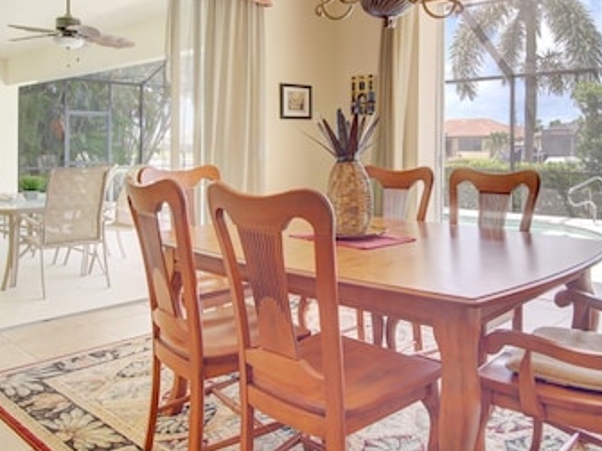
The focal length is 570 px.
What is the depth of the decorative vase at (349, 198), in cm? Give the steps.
Edges: (347, 160), (353, 238)
Physical size ≈ 30.5 cm
Size in pixels = √((353 − 347)² + (238 − 160)²) = 78 px
Depth = focal length × physical size / size in pixels = 570 × 30.5 / 78 = 222.9 cm
